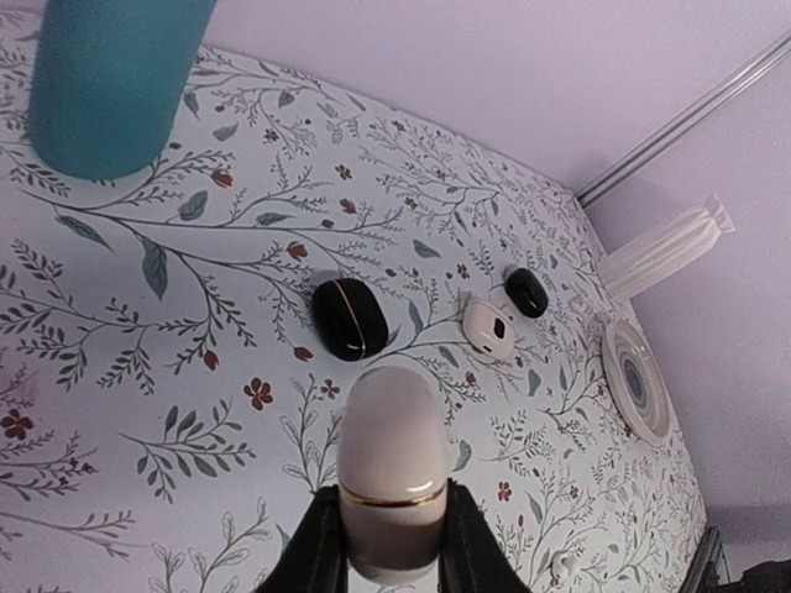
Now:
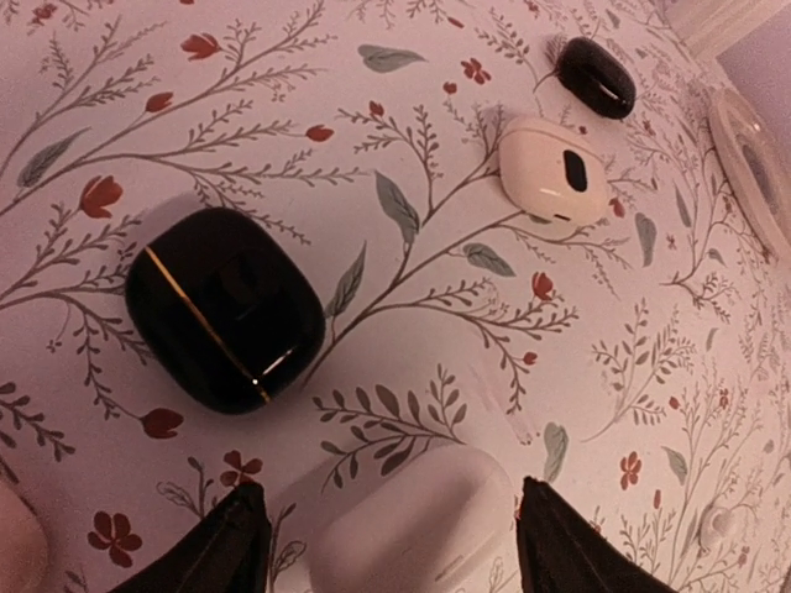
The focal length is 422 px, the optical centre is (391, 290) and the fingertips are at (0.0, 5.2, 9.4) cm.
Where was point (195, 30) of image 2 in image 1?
[346, 196]
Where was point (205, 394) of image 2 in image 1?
[339, 347]
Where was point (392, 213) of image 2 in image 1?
[413, 318]
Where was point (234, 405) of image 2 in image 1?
[349, 356]
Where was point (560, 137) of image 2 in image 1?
[497, 312]
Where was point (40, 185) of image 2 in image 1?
[268, 228]
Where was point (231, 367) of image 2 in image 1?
[357, 337]
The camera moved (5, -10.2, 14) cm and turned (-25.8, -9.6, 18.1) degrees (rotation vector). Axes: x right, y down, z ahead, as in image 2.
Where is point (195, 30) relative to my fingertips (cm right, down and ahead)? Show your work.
In image 1: (346, 196)
Lens distortion: too large to triangulate
Depth ≈ 13.9 cm
Right of the camera ≈ -8.1 cm
Down from the camera ≈ -10.8 cm
Offset = (right, down, depth) − fingertips = (-8.1, -10.8, 13.9) − (0.0, 5.2, 9.4) = (-8.1, -16.0, 4.5) cm
Between the fingers? no
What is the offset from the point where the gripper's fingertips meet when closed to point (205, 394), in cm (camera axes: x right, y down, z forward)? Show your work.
In image 1: (339, 347)
Lens distortion: noticeable, but triangulation still works here
Corrected for the turn = (339, 347) rotated by (25.8, 9.6, -18.1) degrees = (399, 158)
Disparity in y = 158 − 394 = -236 px
Pixels from centre = 158 − 290 = -132 px
Depth = (focal length × move down − pixels from centre × move ahead) ÷ disparity = (422 × (-10.2) − (-132) × 14) ÷ (-236) = (-4304.4 − (-1848)) ÷ (-236) = -2456.4 ÷ (-236) = 10.4 cm
Right of the camera ≈ -5.0 cm
Down from the camera ≈ 2.8 cm
Offset = (right, down, depth) − fingertips = (-5.0, 2.8, 10.4) − (0.0, 5.2, 9.4) = (-5.0, -2.4, 1.0) cm
Between the fingers? no
